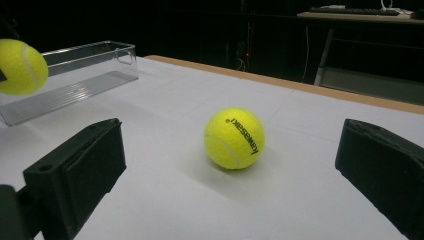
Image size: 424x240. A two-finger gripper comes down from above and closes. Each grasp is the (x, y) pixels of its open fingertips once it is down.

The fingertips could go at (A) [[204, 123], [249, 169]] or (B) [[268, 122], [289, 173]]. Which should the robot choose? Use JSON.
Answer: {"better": "A", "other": "misses"}

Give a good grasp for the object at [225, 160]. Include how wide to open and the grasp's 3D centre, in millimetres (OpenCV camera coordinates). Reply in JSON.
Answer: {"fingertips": [[195, 139], [272, 139]], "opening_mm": 82, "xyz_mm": [24, 21, 230]}

